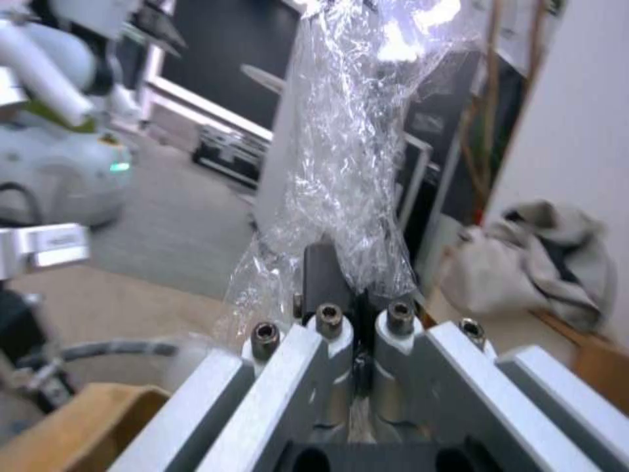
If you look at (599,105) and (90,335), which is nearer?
(90,335)

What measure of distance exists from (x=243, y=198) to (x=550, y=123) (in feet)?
6.356

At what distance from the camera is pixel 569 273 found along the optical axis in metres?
0.669

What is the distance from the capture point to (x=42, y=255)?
250 mm

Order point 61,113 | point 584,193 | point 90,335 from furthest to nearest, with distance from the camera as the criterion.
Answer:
point 584,193
point 61,113
point 90,335

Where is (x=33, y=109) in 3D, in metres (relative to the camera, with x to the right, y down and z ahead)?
(-0.939, -0.318, 1.055)

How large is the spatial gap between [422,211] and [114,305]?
1.890 metres

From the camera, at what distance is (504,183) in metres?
1.433

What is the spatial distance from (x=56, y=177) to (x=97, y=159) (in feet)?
0.440

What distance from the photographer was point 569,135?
122.6 centimetres

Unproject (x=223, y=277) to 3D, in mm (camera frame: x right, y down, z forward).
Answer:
(-377, 123, 1303)

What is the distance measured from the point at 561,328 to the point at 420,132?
1.983 meters

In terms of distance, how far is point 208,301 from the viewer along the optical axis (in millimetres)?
1095

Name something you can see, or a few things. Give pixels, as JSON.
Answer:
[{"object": "wad", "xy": [354, 163]}]

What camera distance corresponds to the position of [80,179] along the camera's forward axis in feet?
3.519

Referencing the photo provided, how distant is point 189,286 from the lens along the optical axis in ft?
3.742

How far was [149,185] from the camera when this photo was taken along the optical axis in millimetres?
1826

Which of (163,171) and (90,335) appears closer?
(90,335)
